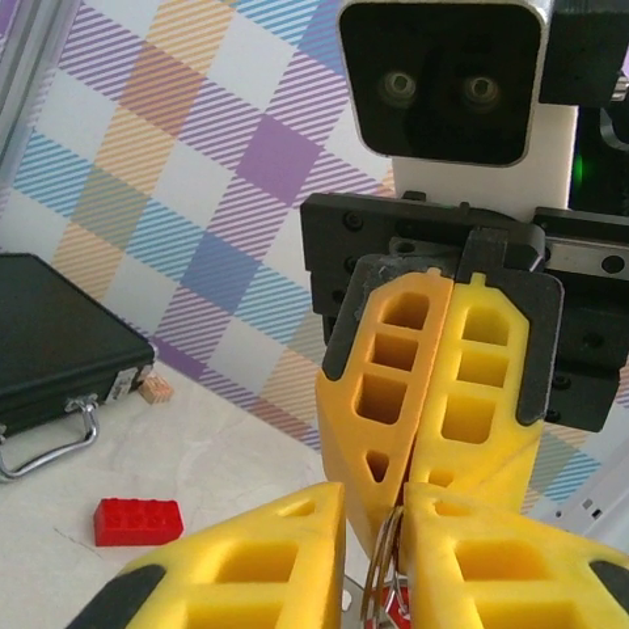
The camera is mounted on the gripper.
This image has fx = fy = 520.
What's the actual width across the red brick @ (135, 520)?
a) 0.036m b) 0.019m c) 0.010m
a
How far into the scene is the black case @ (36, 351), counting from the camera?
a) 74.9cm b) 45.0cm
b
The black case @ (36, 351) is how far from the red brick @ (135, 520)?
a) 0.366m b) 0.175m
b
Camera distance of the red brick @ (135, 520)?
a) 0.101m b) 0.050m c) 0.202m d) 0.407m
d
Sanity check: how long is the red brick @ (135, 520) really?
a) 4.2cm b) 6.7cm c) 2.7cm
b
